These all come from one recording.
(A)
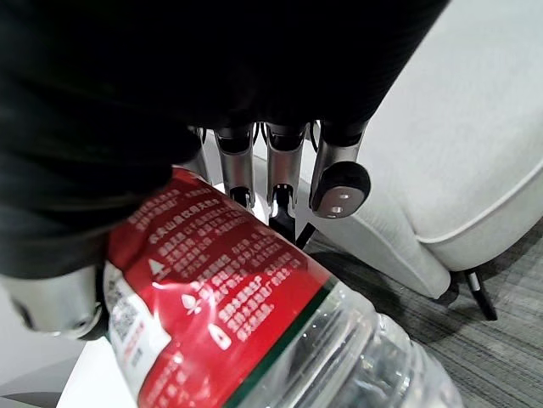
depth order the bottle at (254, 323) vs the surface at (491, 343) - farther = the surface at (491, 343)
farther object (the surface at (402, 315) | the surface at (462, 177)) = the surface at (402, 315)
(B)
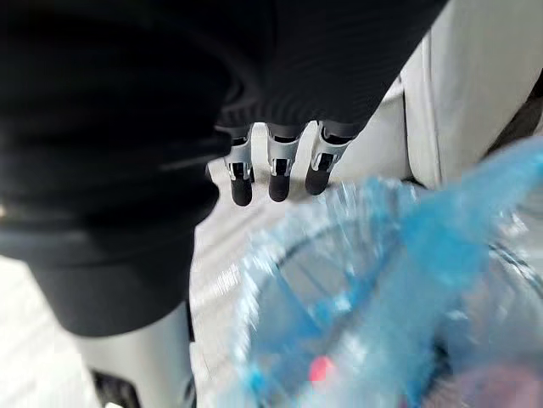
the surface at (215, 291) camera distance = 579 mm
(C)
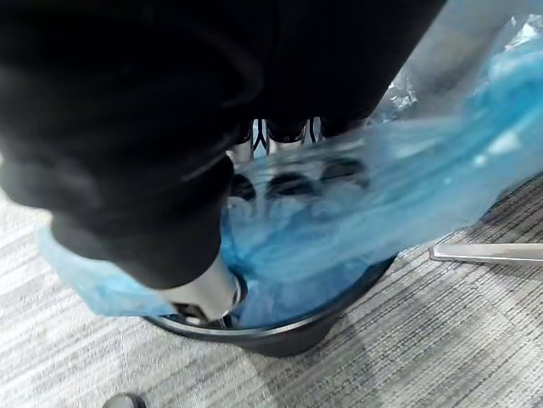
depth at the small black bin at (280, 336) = 161 mm
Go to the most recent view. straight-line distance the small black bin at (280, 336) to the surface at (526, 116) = 165 mm
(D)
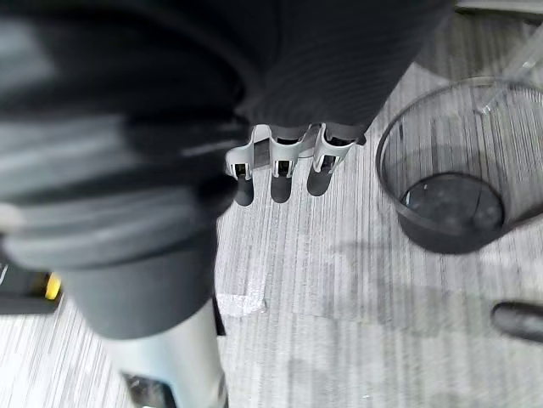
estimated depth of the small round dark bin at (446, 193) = 530 mm
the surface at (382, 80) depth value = 67 mm
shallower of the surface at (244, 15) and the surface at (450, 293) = the surface at (244, 15)
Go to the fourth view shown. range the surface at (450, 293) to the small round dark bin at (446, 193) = 201 mm
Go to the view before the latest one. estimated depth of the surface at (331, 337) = 341 mm
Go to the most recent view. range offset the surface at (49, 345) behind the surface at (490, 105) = 579 mm
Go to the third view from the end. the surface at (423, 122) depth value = 316 mm
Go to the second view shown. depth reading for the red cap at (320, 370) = 84 mm
